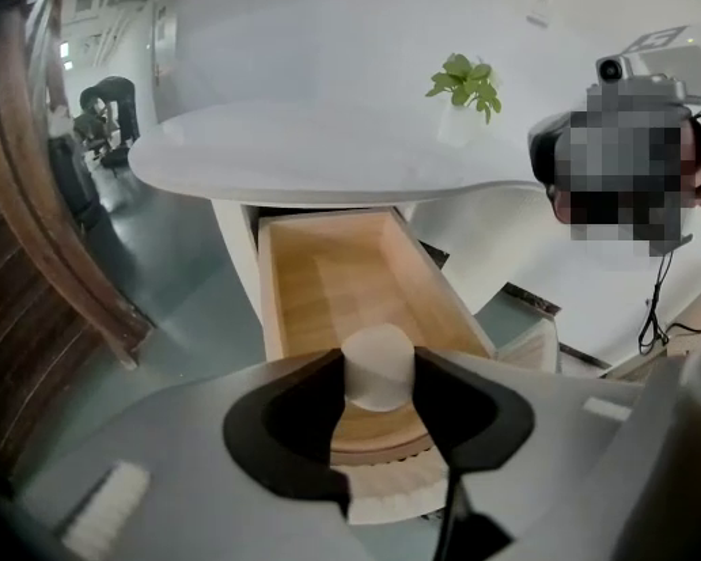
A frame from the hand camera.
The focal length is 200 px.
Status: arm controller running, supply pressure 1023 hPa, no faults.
Tell me the distance between the camera and the drawer located at column 330, row 287. -> 333 mm.
What distance separates the drawer located at column 330, row 287 from the spot located at column 378, row 366? -> 233 mm.
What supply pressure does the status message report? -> The reported supply pressure is 1023 hPa.
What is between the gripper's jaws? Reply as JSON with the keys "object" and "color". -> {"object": "rounded knob-like object", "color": "pale white"}
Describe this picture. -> A black two-jawed gripper is at a pale rounded knob in front of an open, empty wooden drawer under a curved white table, with a green plant on top and a pixelated area at the right.
Tell me if the spot located at column 378, row 366 is nearer to the camera than 60 mm. (yes/no) -> No.
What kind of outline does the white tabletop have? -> The white tabletop has a smooth, curved outline with a rounded end.
